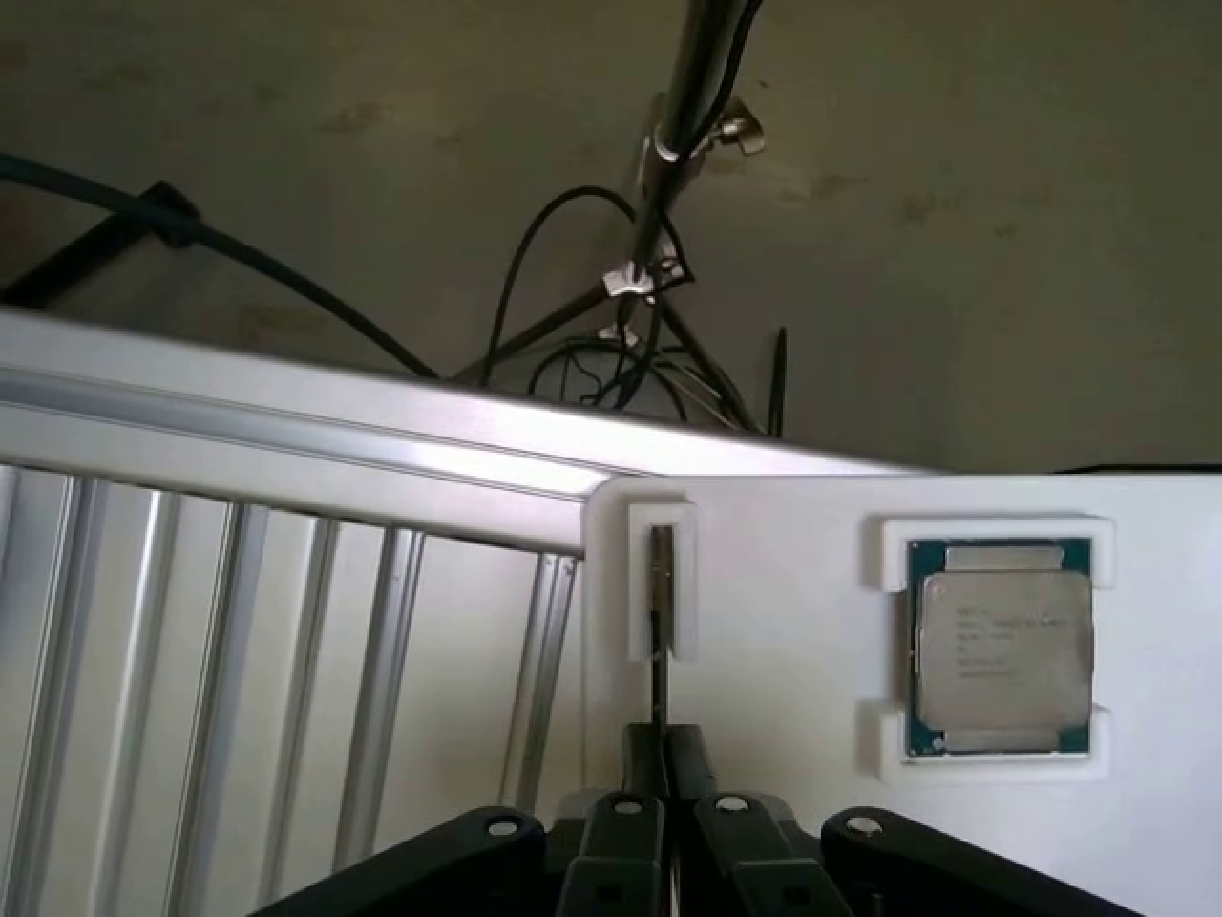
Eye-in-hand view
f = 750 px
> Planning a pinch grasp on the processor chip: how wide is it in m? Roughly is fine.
0.04 m wide.
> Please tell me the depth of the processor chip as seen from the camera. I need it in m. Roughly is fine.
Its depth is about 0.18 m.
